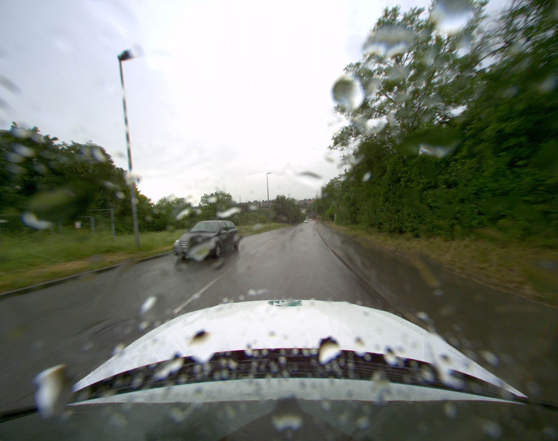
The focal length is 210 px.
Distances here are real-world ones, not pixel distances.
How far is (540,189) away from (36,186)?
32.0 metres

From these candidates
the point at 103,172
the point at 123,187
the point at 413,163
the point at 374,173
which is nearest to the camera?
the point at 413,163

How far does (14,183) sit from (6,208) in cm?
336

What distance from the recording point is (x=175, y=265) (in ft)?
28.5

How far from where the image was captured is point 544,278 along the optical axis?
3607 mm

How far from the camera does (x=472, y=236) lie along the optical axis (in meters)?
5.72

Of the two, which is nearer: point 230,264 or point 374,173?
point 230,264

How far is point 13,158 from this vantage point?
1716 centimetres

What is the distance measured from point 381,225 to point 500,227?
7.14 meters

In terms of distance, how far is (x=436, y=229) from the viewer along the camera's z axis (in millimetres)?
7160

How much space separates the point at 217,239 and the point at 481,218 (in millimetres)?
8960

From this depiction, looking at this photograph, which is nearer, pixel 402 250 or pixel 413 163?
pixel 402 250

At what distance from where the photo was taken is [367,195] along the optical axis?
14598 mm

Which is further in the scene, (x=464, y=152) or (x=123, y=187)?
(x=123, y=187)

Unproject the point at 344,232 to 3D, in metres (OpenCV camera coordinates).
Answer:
(6.57, 1.14, 21.09)

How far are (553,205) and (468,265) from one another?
73.8 inches

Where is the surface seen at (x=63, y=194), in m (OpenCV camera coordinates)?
(-21.07, -2.53, 20.88)

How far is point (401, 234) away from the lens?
9.73 metres

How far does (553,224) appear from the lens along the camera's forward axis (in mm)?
4064

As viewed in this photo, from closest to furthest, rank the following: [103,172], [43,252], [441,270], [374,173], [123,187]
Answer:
1. [441,270]
2. [43,252]
3. [374,173]
4. [103,172]
5. [123,187]

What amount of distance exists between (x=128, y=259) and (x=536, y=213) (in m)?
11.4

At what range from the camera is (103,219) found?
19822mm

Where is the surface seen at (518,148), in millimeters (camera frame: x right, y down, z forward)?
(5516, -1626, 4766)
